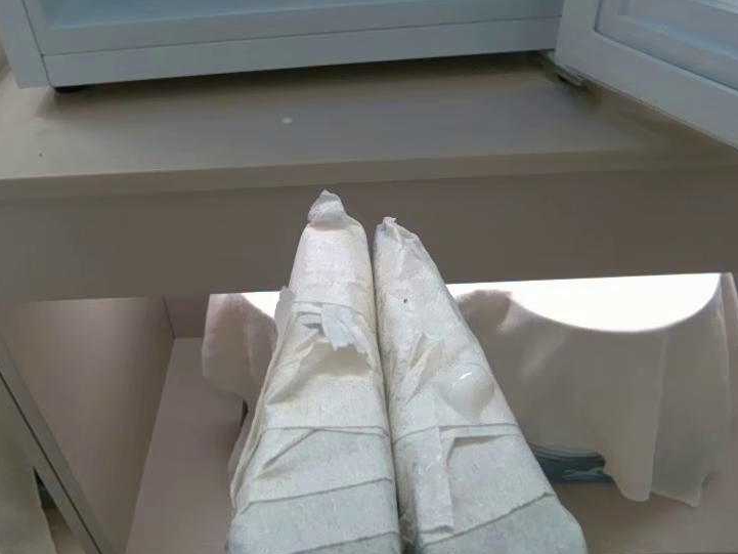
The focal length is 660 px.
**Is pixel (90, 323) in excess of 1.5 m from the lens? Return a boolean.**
false

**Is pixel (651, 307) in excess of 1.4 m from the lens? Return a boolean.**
false

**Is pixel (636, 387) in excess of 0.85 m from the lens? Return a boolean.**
false

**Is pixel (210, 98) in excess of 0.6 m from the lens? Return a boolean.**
false

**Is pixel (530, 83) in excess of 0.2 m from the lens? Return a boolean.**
true

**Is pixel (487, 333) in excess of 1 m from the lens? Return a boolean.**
false

